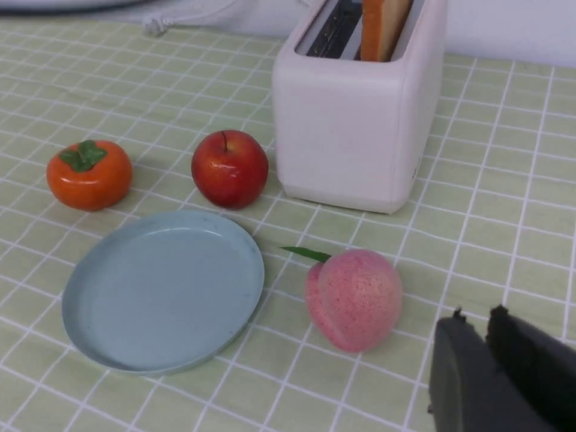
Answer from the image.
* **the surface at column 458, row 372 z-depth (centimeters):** 9
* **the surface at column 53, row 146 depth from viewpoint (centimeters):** 71
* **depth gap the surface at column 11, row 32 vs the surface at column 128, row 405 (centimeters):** 55
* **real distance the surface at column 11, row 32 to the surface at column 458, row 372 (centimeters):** 110
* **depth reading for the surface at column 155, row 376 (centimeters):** 45
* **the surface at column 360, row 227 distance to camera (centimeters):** 55
